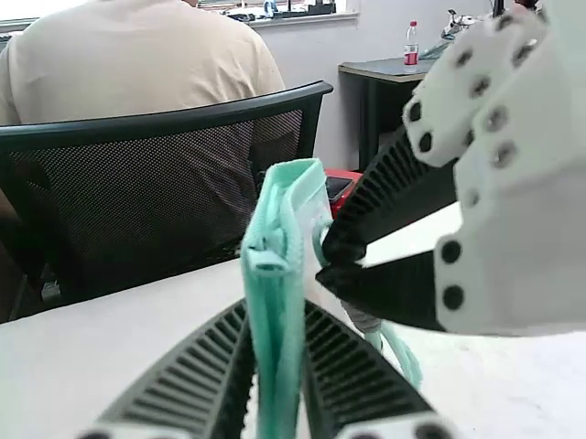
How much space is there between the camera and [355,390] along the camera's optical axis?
9.1cm

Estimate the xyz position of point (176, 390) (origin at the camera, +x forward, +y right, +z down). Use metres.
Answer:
(0.091, -0.023, 0.038)

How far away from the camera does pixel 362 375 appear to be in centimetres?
9.5

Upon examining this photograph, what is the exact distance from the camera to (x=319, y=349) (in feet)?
0.339

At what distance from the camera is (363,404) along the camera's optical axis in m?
0.087

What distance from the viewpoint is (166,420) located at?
8.4 centimetres

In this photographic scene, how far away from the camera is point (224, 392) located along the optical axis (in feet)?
0.299

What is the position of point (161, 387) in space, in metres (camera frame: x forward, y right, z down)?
(0.092, -0.027, 0.038)

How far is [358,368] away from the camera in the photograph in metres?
0.098

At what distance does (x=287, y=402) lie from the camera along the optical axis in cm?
10.8

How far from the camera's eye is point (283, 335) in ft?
0.352
